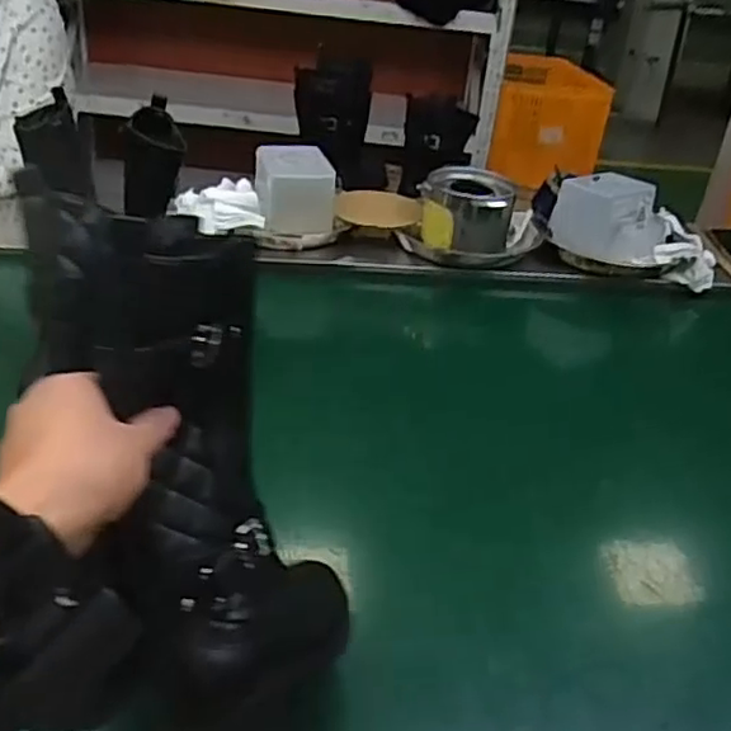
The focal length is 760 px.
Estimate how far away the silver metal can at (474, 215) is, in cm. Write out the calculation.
Edge pixels: (419, 195), (517, 195)
Physical size ≈ 15.0 cm
Size in pixels = 517 - 419 = 98 px
Distance = focal length * physical size / size in pixels = 760 * 15.0 / 98 = 116.3 cm
